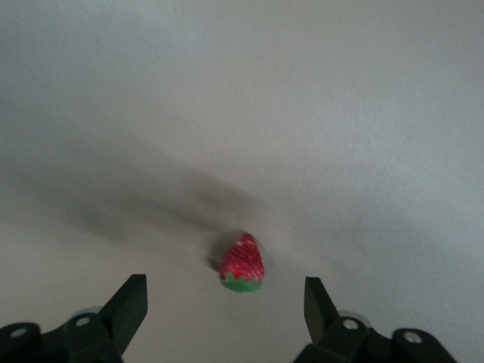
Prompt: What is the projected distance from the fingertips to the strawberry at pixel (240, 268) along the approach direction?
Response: about 1.7 cm

